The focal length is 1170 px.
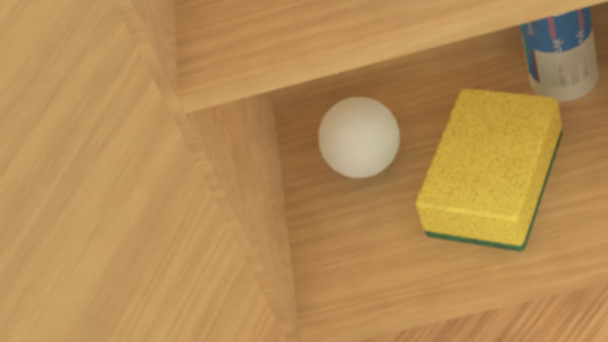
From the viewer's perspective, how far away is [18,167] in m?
0.49

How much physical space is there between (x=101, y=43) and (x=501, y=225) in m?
0.31

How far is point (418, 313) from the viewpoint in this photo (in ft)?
2.46

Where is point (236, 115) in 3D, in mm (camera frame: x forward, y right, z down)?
(739, -42, -35)

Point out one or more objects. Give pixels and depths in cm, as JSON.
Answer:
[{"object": "ball", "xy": [358, 136], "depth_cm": 79.2}, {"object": "sponge", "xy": [491, 169], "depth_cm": 76.0}]

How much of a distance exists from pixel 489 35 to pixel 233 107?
0.742ft

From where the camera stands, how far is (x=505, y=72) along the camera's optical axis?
0.86m

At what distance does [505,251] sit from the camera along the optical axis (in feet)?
2.50

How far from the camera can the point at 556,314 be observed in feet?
2.41

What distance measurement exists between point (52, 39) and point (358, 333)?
1.088ft

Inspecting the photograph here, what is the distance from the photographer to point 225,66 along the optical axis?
593mm

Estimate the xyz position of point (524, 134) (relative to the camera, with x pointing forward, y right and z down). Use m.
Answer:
(0.772, 0.145, -0.024)

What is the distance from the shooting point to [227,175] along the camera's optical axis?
663mm

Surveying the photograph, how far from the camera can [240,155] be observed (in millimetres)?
716

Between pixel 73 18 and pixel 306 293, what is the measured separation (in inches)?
12.76
